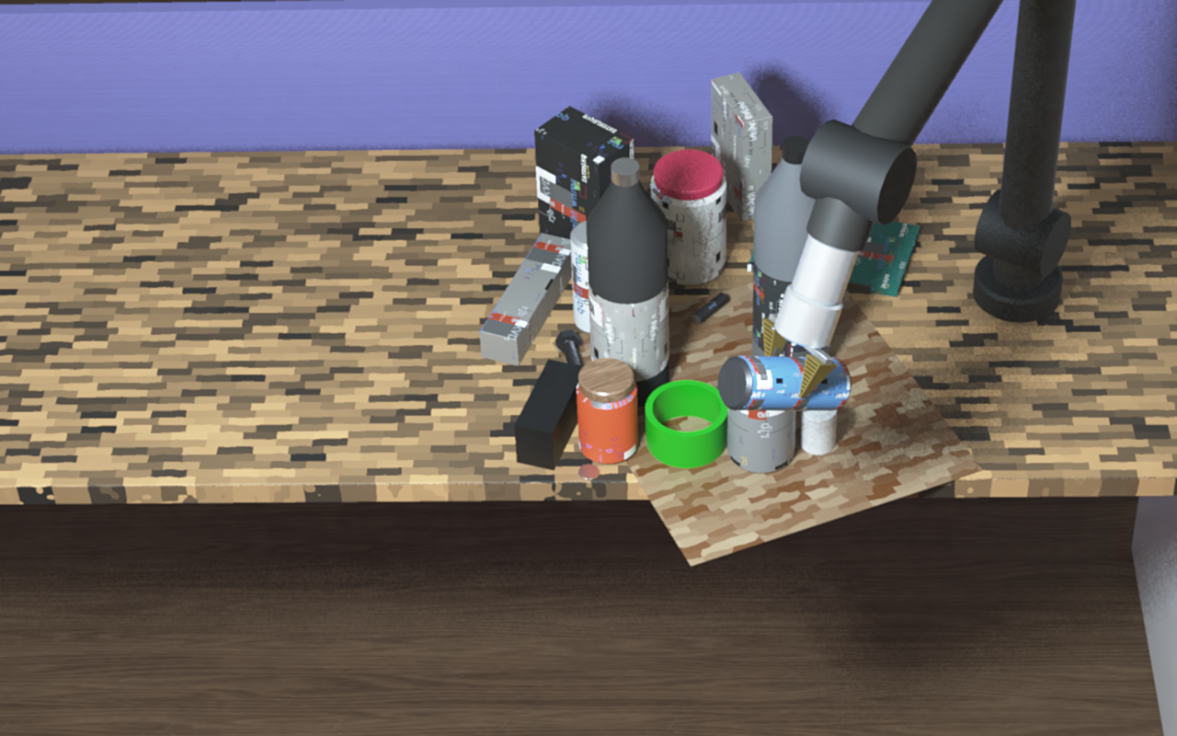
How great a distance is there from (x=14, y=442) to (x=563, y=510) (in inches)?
44.33

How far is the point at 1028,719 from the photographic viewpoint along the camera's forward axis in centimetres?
375.1

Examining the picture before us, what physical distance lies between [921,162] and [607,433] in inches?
25.96

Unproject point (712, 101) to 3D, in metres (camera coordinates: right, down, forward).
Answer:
(0.149, -0.321, 3.364)

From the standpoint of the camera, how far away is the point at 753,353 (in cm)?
317.5

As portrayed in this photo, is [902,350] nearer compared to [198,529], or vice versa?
[902,350]

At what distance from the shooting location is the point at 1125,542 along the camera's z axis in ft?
13.088

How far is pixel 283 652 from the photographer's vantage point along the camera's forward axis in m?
3.879

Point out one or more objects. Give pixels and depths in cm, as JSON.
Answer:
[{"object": "cylinder", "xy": [817, 431], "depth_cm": 305.2}, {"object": "bolt", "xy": [569, 346], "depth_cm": 319.2}]

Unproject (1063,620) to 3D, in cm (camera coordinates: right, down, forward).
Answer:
(66.1, 35.1, 388.2)

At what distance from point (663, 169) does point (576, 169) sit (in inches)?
4.05

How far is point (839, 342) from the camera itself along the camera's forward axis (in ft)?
10.540

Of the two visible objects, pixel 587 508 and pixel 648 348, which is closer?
pixel 648 348

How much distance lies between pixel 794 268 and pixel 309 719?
112.3 centimetres

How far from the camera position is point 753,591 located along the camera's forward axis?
3.940 m

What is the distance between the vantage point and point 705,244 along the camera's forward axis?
325.0 cm

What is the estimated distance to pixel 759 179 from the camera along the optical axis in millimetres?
3345

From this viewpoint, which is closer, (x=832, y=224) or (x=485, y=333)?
(x=832, y=224)
